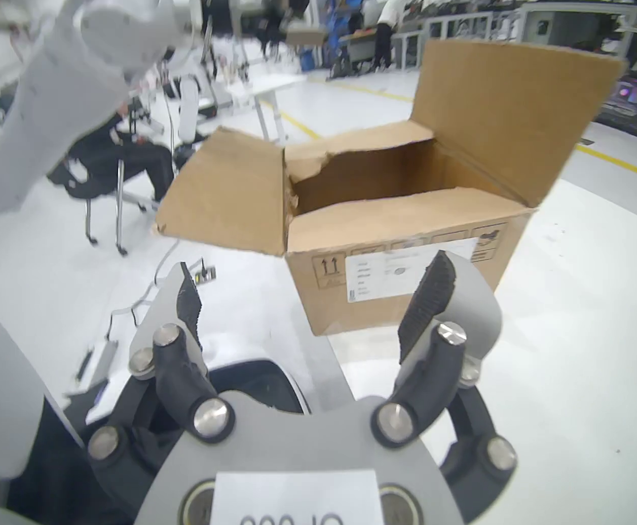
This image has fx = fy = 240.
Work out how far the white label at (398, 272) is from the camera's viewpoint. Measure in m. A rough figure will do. 0.26m
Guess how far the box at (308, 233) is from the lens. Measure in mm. 248mm
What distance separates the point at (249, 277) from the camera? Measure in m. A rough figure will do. 1.30m
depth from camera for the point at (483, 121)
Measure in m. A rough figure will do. 0.29m
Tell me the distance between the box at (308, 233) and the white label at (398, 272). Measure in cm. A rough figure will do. 10cm
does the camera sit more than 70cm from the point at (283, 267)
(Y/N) Y
